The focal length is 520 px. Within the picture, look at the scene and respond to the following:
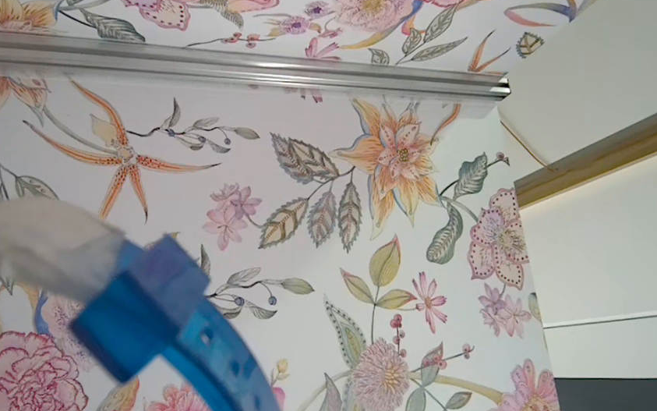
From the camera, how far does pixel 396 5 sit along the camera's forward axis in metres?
0.744

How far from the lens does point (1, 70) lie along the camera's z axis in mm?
677

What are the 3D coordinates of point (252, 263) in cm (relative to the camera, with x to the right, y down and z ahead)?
(-11.0, 7.7, 74.4)

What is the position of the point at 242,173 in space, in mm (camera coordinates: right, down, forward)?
(-130, -44, 775)

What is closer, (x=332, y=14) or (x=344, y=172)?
(x=332, y=14)

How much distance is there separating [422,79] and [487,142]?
0.551 ft

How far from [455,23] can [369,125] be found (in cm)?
19.8

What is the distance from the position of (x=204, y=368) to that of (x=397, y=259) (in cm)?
78.6

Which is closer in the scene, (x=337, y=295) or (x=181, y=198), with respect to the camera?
(x=181, y=198)

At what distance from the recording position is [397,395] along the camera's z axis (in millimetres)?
777

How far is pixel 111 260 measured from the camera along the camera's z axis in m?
0.064

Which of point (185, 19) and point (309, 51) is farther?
point (309, 51)

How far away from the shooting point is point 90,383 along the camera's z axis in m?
0.622

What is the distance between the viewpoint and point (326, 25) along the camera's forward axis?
0.767 metres

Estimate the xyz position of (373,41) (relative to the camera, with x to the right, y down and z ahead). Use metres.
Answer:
(0.067, -0.239, 0.823)

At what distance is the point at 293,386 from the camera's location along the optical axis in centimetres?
72.1

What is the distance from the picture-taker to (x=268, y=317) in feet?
2.404

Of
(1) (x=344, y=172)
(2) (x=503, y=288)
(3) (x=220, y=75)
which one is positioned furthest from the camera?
(2) (x=503, y=288)

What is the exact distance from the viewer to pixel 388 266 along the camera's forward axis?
0.831 metres

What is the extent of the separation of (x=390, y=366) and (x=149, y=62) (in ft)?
1.788

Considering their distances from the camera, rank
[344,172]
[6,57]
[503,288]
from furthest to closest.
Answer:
[503,288]
[344,172]
[6,57]

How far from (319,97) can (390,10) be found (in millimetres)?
177

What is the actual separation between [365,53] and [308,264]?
1.089 feet
